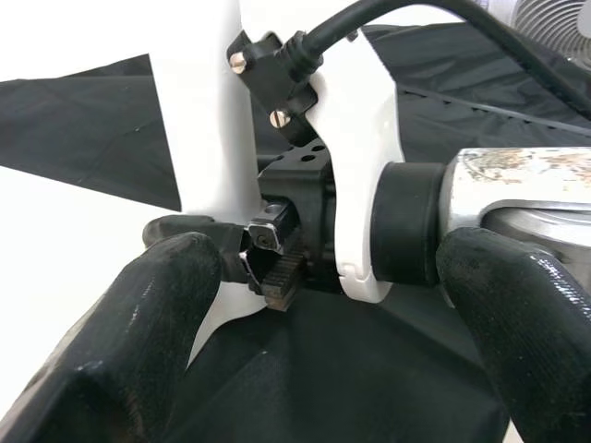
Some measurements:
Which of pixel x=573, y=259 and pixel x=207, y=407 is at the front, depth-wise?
pixel x=573, y=259
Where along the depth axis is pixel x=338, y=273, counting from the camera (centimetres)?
12.1
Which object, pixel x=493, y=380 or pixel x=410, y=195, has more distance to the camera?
pixel x=410, y=195
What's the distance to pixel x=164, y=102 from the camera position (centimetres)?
12.7
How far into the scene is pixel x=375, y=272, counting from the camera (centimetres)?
11.7
